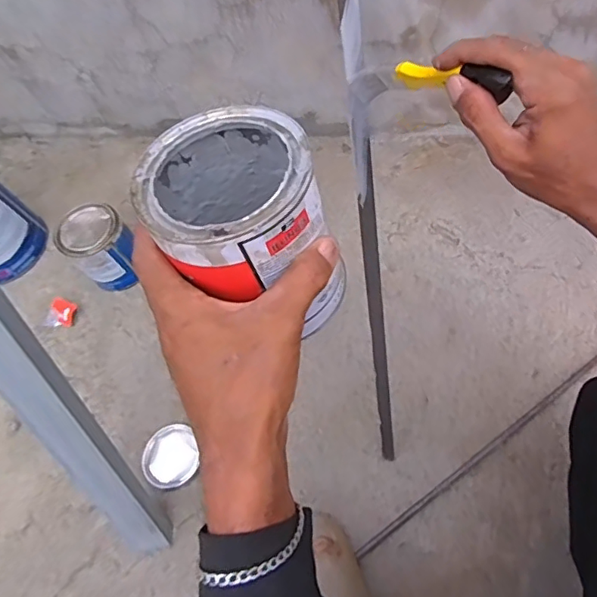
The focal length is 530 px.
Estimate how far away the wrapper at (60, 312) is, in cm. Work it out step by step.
Opposite edges: (61, 297), (53, 327)
Physical size ≈ 5.5 cm
Apparent size = √((61 - 53)² + (327 - 297)²) = 31 px
Depth = focal length · physical size / apparent size = 530 · 5.5 / 31 = 94.0 cm
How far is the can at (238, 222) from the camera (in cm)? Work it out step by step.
Opposite edges: (172, 126), (318, 330)
Physical size ≈ 16.3 cm
Apparent size = √((318 - 172)² + (330 - 126)²) = 251 px
Depth = focal length · physical size / apparent size = 530 · 16.3 / 251 = 34.4 cm
